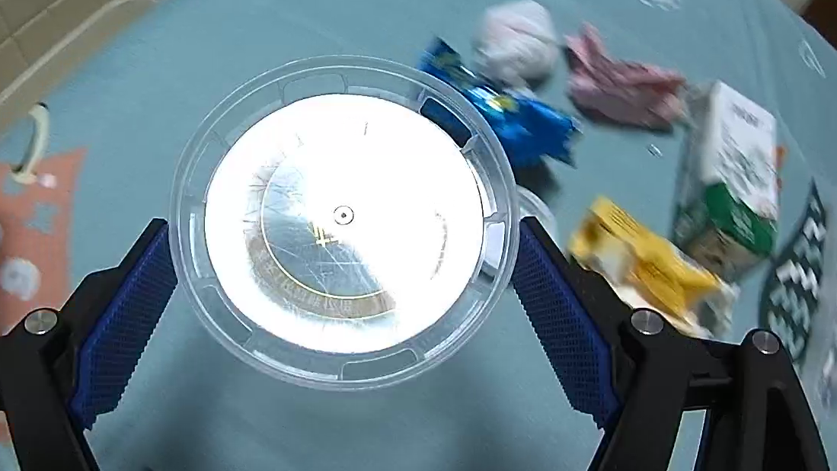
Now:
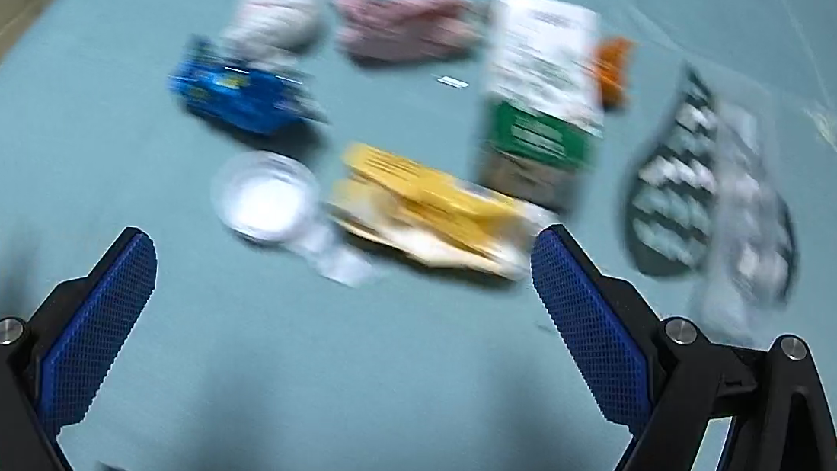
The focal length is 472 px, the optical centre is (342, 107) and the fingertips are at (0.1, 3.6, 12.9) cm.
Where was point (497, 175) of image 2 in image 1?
[699, 250]
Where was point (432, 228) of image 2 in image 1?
[643, 287]
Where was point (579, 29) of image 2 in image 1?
[765, 131]
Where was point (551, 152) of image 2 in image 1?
[749, 239]
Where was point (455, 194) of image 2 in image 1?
[674, 260]
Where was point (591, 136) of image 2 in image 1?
[773, 232]
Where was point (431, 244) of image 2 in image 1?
[638, 301]
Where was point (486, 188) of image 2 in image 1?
[692, 260]
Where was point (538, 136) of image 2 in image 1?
[742, 223]
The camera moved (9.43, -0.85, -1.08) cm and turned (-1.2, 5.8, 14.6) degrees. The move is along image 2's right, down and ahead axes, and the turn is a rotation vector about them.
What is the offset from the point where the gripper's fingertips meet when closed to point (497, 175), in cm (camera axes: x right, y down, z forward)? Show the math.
In image 1: (699, 250)
Lens distortion: too large to triangulate
Depth by eye ≈ 19.4 cm
Right of the camera ≈ 6.7 cm
Down from the camera ≈ 2.9 cm
From the fingertips = (right, down, depth) - fingertips = (6.7, 2.9, 19.4) - (0.1, 3.6, 12.9) = (6.6, -0.7, 6.5) cm
If I closed now, would that point be between the fingertips? no
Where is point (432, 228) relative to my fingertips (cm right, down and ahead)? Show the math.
In image 1: (643, 287)
Lens distortion: too large to triangulate
Depth by eye ≈ 18.6 cm
Right of the camera ≈ 3.7 cm
Down from the camera ≈ 4.9 cm
From the fingertips = (right, down, depth) - fingertips = (3.7, 4.9, 18.6) - (0.1, 3.6, 12.9) = (3.6, 1.3, 5.7) cm
If I closed now, would that point be between the fingertips? no
